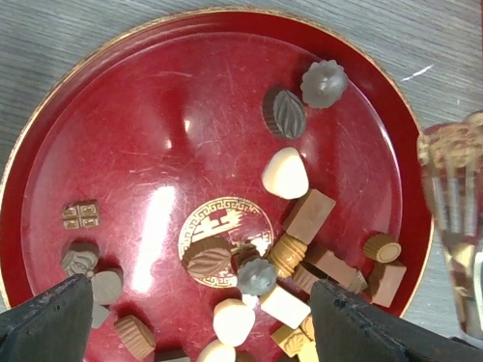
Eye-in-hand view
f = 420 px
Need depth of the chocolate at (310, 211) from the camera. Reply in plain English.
The z-distance from the camera to the chocolate at (310, 211) is 29.0 cm.

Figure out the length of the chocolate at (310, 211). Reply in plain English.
The longest measurement of the chocolate at (310, 211) is around 3.6 cm.

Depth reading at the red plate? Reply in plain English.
The red plate is at a depth of 27.0 cm.

